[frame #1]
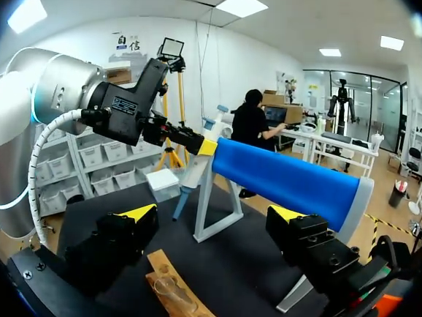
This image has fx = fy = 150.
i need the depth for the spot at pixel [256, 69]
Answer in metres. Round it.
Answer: about 3.1 m
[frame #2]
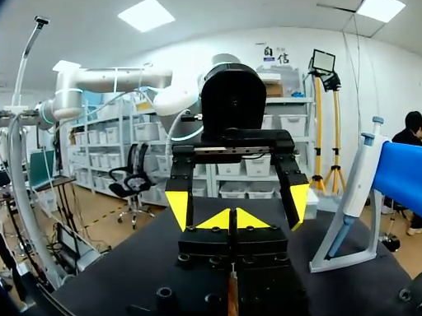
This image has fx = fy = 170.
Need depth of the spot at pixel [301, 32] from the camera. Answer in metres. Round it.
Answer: about 1.8 m
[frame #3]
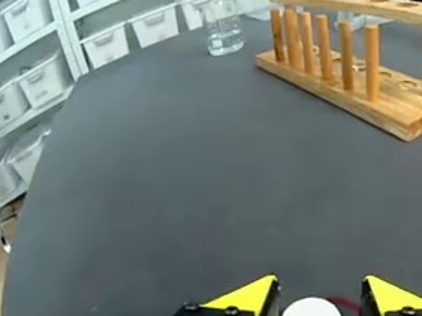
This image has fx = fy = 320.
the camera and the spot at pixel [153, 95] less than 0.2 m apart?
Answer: no
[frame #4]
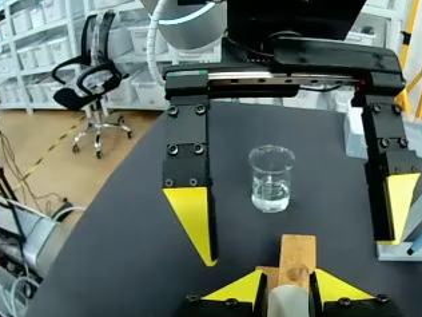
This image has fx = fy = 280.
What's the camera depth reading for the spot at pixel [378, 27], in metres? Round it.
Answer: about 1.7 m
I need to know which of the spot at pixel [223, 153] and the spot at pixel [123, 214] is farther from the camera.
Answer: the spot at pixel [223, 153]
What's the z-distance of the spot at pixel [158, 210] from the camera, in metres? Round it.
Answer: about 0.4 m
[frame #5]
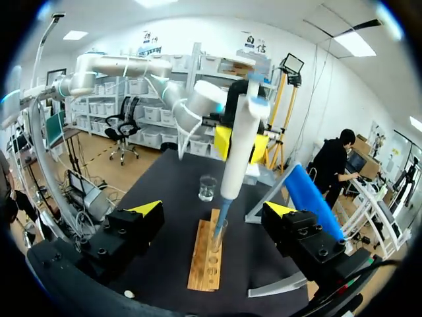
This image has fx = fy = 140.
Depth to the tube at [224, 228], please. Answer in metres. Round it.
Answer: about 0.2 m
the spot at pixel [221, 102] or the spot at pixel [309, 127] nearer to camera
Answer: the spot at pixel [221, 102]
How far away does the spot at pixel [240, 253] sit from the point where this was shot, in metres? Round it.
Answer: about 0.3 m
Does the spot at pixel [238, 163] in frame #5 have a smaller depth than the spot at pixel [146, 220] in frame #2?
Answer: yes
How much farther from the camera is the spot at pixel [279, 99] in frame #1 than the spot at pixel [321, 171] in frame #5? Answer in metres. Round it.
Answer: 2.1 m
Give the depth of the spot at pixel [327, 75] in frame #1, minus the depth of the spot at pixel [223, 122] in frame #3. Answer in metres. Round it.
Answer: 3.3 m
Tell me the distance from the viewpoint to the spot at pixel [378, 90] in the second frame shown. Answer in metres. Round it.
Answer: about 1.5 m
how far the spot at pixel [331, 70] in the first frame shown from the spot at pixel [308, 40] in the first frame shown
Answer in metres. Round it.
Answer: about 2.1 m
